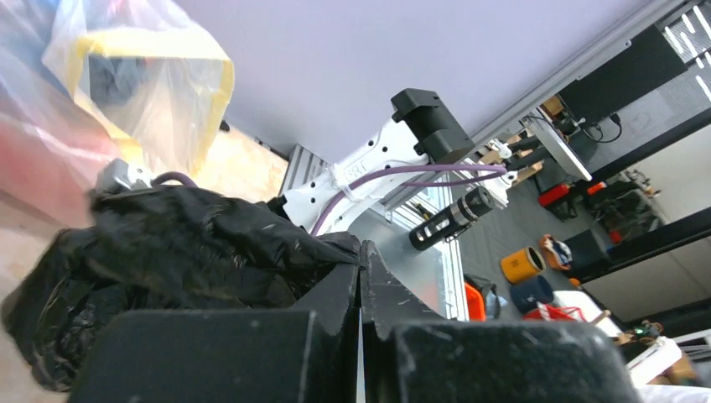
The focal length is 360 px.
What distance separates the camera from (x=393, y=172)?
42.4cm

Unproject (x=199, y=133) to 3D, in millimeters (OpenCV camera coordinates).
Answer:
(-261, -109, 584)

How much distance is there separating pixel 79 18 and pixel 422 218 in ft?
2.893

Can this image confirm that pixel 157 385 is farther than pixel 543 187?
No

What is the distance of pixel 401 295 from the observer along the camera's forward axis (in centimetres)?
9.0

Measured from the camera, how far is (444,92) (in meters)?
0.779

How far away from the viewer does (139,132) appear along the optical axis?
1.964ft

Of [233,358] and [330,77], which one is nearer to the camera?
[233,358]

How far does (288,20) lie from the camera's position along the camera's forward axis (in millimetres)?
688

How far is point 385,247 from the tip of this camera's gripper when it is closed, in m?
0.762

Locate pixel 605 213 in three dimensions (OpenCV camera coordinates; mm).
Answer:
(3040, 151, 4468)

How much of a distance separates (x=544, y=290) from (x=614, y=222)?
7.615ft

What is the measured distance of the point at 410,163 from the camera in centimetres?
42.2

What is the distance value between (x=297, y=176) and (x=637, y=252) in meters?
4.027

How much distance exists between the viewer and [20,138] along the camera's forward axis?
37.9 centimetres

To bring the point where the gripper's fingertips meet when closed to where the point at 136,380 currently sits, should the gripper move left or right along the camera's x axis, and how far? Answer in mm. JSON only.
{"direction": "left", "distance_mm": 19}

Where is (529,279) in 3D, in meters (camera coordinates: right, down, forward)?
(1.369, 0.632, 2.940)

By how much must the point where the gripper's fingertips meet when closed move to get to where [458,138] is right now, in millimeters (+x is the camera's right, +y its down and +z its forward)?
(122, -99, 307)

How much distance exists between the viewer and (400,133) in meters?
0.420

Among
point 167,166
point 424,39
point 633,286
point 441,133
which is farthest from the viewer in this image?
point 633,286

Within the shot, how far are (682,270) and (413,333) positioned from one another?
4766mm

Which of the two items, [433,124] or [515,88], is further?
[515,88]

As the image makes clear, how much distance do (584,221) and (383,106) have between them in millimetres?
5081

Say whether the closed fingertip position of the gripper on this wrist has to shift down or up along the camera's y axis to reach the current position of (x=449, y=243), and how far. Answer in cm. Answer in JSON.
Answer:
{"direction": "down", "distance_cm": 10.8}

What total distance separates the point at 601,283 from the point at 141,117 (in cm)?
448.0

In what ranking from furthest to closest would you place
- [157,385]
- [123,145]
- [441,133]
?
[123,145] → [441,133] → [157,385]

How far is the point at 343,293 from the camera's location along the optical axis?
0.090 meters
